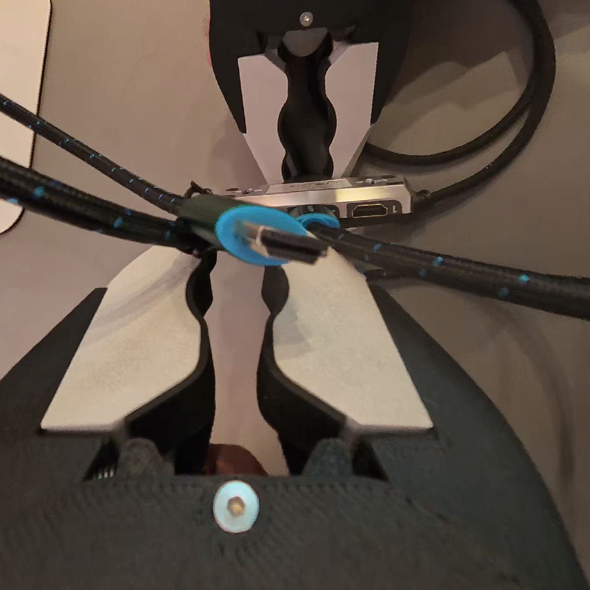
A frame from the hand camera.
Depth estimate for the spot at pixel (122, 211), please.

72 millimeters

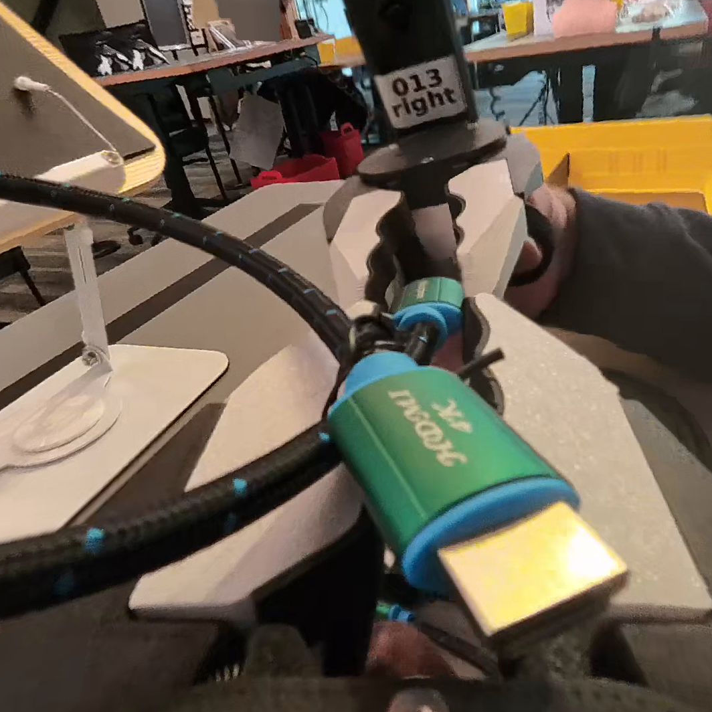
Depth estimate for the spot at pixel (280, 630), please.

61 millimeters

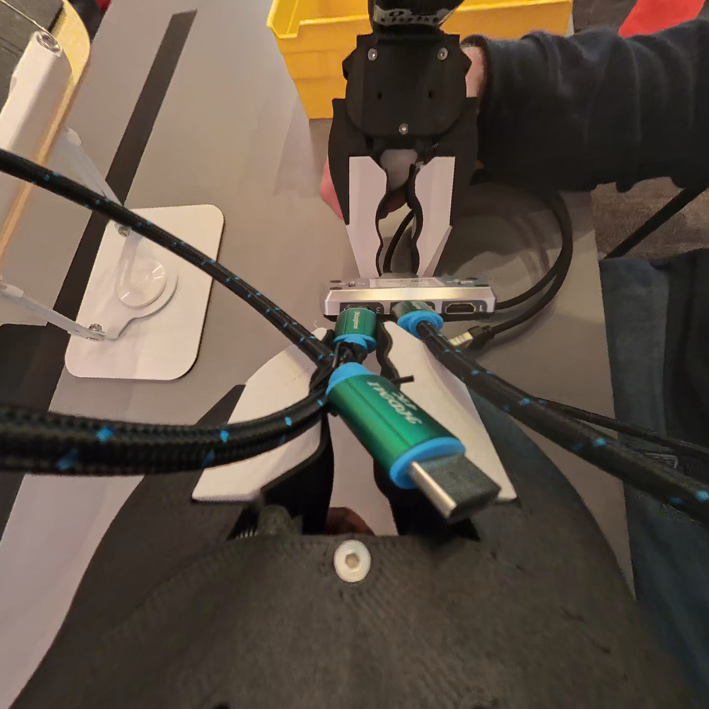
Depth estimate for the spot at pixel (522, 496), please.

62 millimeters

